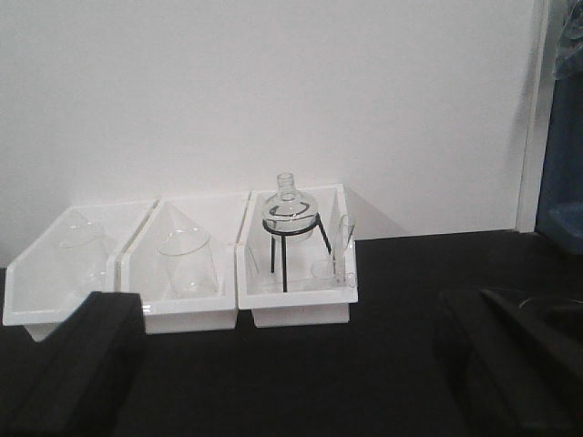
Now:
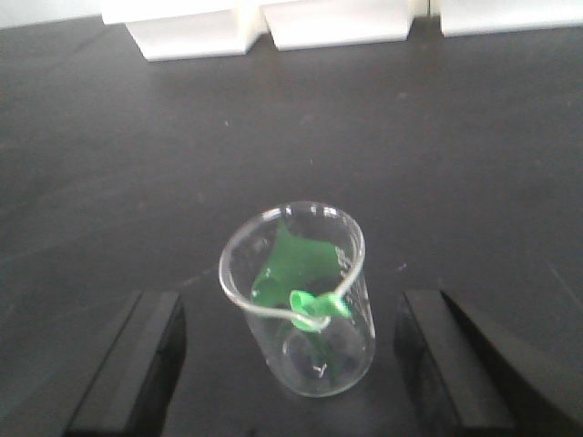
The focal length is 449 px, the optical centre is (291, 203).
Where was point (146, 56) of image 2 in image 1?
[34, 338]
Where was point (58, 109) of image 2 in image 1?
out of view
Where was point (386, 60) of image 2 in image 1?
[221, 350]
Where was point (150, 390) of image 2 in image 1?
on the gripper
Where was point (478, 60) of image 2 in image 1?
[275, 353]
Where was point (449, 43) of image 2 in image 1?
[259, 335]
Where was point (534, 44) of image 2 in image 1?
[304, 339]
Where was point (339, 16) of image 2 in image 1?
[189, 318]
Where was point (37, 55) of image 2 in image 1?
out of view
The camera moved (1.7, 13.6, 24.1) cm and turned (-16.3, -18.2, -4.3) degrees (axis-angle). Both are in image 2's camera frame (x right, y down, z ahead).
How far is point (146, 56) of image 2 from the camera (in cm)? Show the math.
Match in image 1: (34, 338)
Lens distortion: small
With the camera's turn undone = (34, 338) rotated by (16.3, 18.2, 4.3) degrees = (202, 186)
Parallax in y = 186 − 56 = 130 px
Pixels from centre = 186 − 203 = -17 px
Depth = (focal length × move down − pixels from centre × move ahead) ÷ parallax = (449 × 13.6 − (-17) × 24.1) ÷ 130 = (6106.4 − (-409.7)) ÷ 130 = 6516.1 ÷ 130 = 50.1 cm
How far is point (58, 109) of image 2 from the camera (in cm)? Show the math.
Match in image 1: out of view, so can't triangulate
Estimated depth ≈ 45.8 cm
